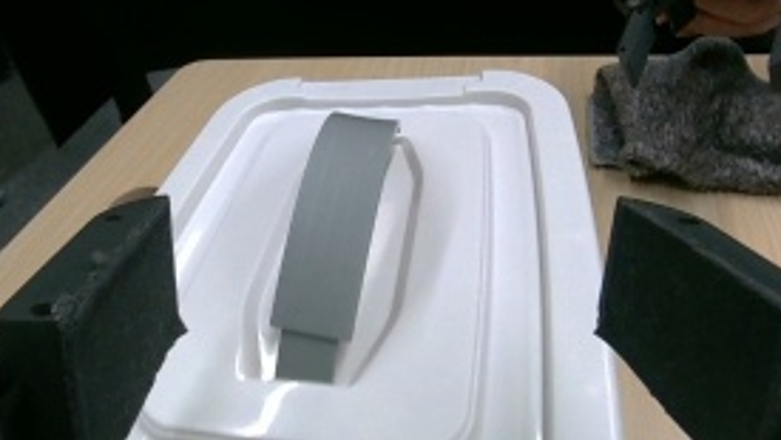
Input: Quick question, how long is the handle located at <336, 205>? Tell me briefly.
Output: About 8.9 cm, I think.
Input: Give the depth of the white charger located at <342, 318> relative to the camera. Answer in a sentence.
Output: The camera can't see the white charger from here.
